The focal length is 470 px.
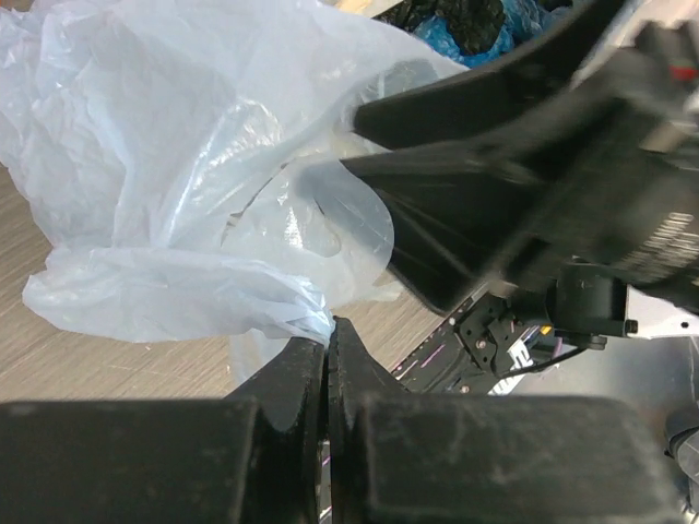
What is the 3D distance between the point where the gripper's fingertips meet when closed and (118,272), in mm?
75

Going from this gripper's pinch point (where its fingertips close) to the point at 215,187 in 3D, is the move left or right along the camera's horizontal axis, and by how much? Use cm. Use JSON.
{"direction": "left", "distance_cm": 4.4}

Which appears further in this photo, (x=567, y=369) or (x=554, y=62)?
(x=567, y=369)

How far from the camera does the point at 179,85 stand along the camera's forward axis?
0.615 feet

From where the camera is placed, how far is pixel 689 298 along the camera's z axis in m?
0.170

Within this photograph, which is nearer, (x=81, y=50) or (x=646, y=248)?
(x=646, y=248)

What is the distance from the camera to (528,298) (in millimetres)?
538

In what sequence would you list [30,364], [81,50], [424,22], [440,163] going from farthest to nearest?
[424,22] > [30,364] > [81,50] > [440,163]

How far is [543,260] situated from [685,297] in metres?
0.053

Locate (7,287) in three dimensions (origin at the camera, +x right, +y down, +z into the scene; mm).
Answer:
(-259, 19, 345)

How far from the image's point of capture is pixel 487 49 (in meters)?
0.440

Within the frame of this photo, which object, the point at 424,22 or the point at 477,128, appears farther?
the point at 424,22

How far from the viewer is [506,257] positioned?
6.51 inches

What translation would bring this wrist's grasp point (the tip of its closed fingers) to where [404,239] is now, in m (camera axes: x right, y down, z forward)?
(0.029, -0.027, 0.034)

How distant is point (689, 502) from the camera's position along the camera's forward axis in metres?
0.730

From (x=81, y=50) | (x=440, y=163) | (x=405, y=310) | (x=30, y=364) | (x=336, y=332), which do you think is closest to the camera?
(x=336, y=332)

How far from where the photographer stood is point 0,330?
342 mm

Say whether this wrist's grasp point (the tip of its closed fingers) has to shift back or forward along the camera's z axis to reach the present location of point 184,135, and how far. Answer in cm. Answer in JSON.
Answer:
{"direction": "forward", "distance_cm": 3.3}

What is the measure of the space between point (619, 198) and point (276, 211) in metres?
0.120

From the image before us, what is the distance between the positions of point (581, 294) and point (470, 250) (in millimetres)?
334

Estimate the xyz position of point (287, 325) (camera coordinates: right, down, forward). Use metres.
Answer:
(-0.017, 0.018, 0.131)

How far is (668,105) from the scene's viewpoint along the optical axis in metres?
0.116

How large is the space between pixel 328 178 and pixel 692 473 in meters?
0.764

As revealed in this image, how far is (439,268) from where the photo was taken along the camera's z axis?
0.179 metres

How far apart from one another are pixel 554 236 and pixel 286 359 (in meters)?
0.101

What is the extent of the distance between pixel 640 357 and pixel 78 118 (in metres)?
0.761

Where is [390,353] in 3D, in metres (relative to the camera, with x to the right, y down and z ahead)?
(0.043, 0.096, 0.500)
